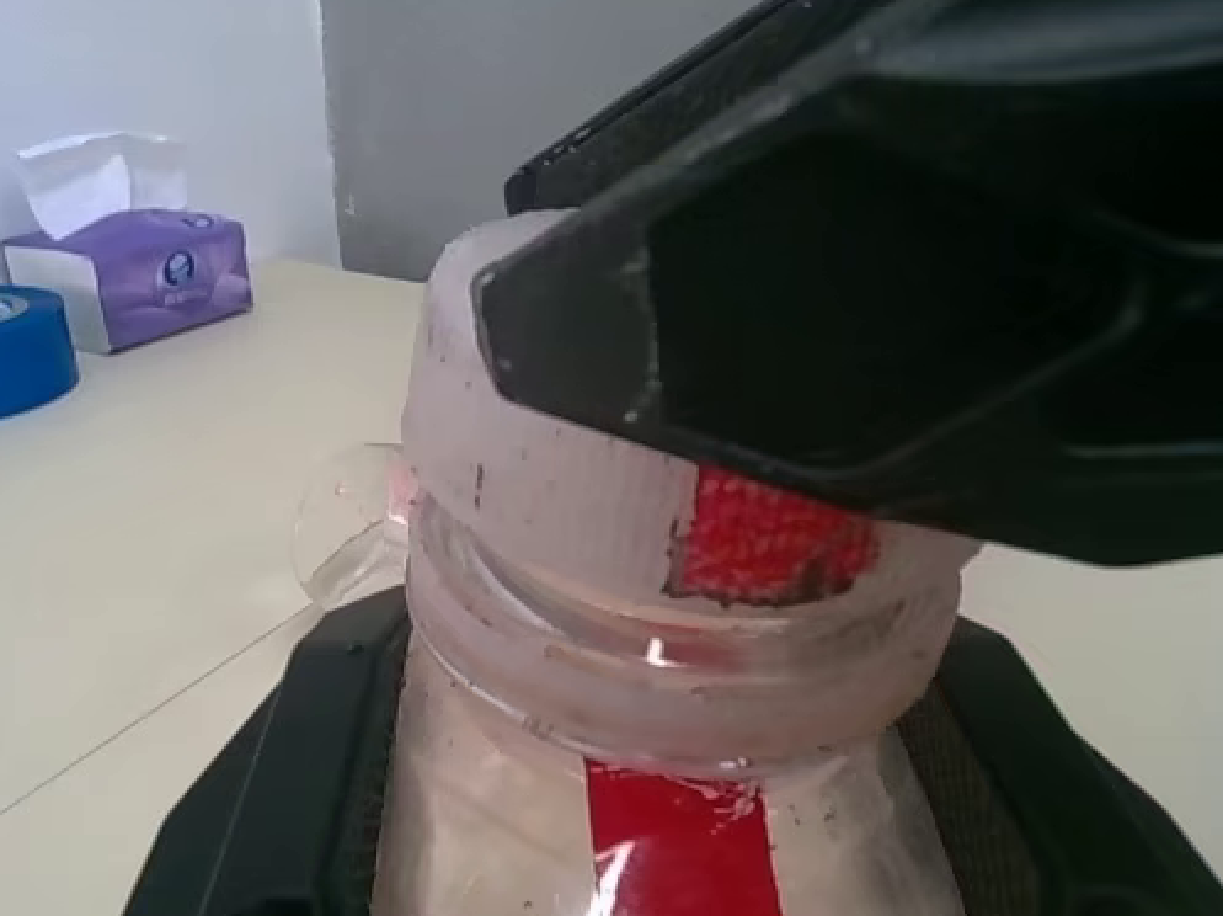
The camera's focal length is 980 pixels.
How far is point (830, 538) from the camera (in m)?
0.055
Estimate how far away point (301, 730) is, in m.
0.068
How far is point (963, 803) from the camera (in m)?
0.066
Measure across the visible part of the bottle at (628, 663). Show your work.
True span ≈ 3.8 cm
Opposite edges: (407, 661), (933, 667)
Apparent span = √((933 − 407)² + (667 − 661)²) = 526 px
